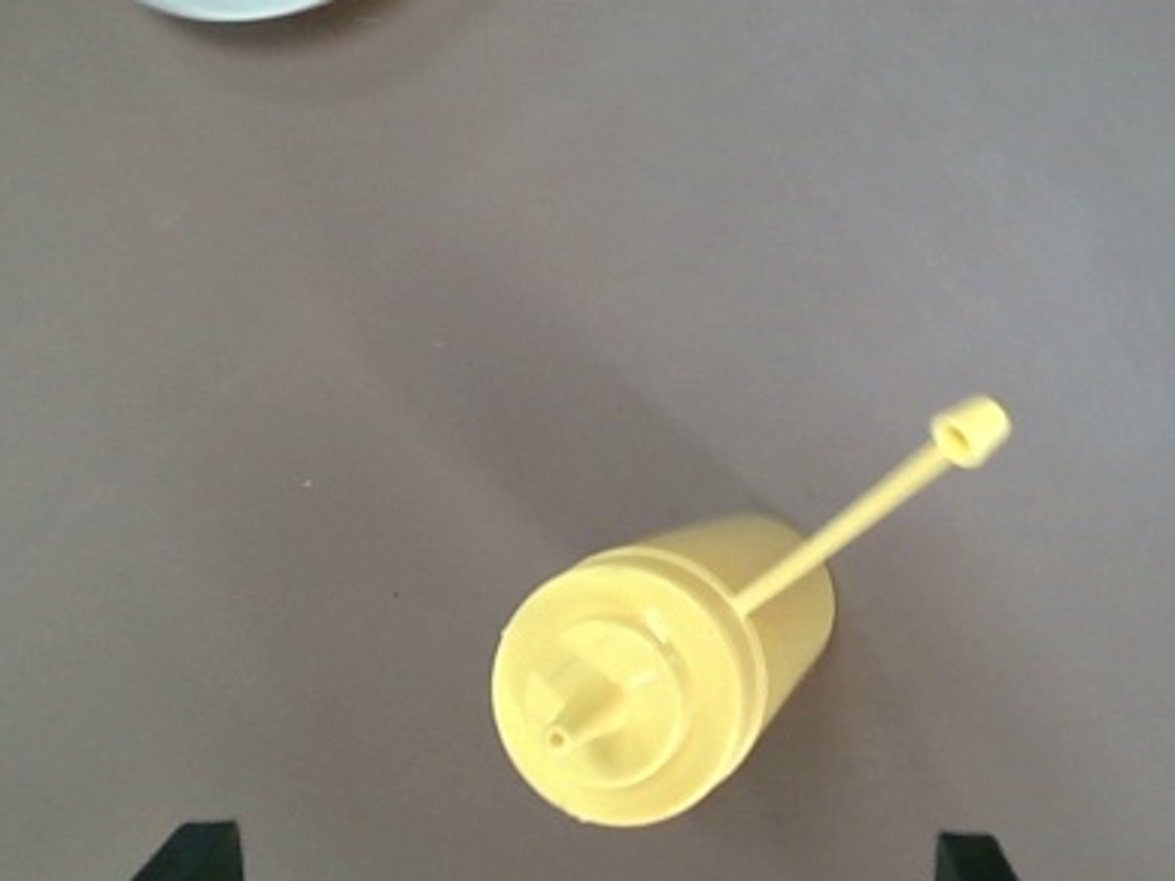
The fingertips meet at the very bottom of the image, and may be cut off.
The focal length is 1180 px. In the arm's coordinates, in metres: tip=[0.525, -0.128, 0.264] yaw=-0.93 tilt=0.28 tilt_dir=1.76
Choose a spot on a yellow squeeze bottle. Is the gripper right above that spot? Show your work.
Yellow squeeze bottle: at (660, 651)
Going straight down, the gripper lands at: (744, 690)
Error right in the image: about -0.017 m
Error up in the image: about 0.011 m
Image right, in the arm's axes = (cos(yaw), sin(yaw)) = (cos(-0.93), sin(-0.93)) = (0.598, -0.802)
Image up, in the arm's axes = (-sin(yaw), cos(yaw)) = (0.802, 0.598)
Move = error right * image right + error up * image up = -0.017 * (0.598, -0.802) + 0.011 * (0.802, 0.598) = (-0.001, 0.020) m
Goal = tip + move = (0.525, -0.128) + (-0.001, 0.020) = (0.524, -0.108) m
Distance to move = sqrt((-0.001)^2 + 0.020^2) = 0.02002 m
Lined up (within 0.02 m)? 0.02002 >= 0.02, so no
